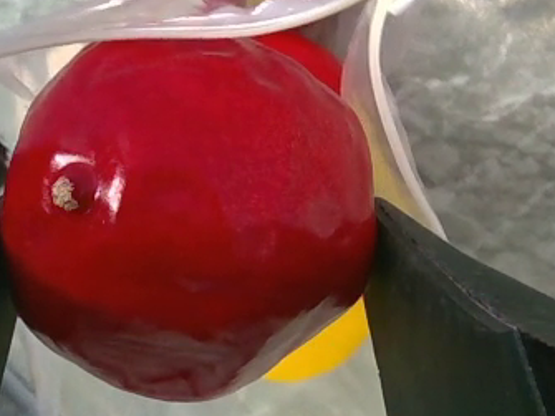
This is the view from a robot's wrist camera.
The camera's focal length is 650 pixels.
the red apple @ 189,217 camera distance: 10cm
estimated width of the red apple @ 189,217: 7cm
